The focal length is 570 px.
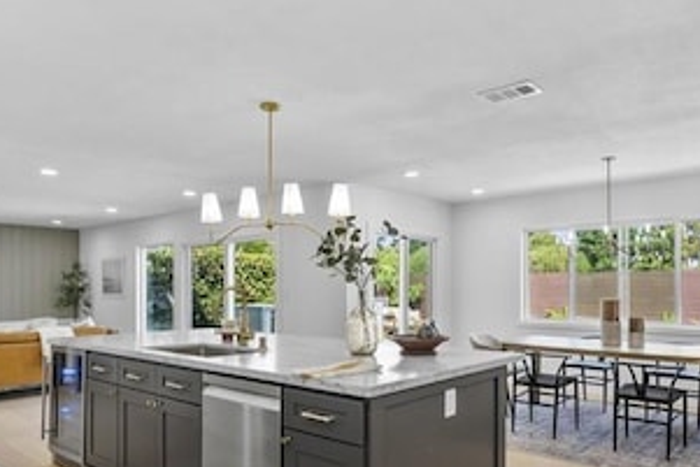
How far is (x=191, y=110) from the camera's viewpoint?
406 cm

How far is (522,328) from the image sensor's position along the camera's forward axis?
6.86m

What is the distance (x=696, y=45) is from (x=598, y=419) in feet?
11.4

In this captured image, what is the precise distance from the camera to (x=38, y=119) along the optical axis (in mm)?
4397

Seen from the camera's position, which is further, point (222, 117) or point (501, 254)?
point (501, 254)

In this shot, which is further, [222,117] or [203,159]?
[203,159]

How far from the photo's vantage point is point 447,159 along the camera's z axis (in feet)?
17.1

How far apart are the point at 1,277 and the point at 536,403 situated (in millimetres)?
9277

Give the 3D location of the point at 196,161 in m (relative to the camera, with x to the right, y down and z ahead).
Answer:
(-1.34, -0.61, 5.51)

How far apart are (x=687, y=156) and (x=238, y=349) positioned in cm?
415

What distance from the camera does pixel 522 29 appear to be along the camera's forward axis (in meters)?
2.71

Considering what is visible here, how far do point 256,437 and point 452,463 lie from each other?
869mm

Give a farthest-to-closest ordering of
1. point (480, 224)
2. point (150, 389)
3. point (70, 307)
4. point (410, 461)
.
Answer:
point (70, 307) → point (480, 224) → point (150, 389) → point (410, 461)

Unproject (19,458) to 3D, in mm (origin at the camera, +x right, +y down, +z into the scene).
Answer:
(-2414, 1706, 4361)

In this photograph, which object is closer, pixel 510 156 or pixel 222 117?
pixel 222 117

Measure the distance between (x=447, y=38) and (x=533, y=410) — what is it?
3878mm

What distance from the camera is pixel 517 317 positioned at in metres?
6.91

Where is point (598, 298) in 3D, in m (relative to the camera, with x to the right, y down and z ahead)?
(2.95, 0.78, 6.32)

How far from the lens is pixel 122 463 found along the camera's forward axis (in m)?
3.42

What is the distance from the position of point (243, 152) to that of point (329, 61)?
2.13 m

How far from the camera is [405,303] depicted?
7.25 metres

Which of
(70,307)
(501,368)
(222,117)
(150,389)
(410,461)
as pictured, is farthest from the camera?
(70,307)

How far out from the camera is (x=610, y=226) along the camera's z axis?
6188mm
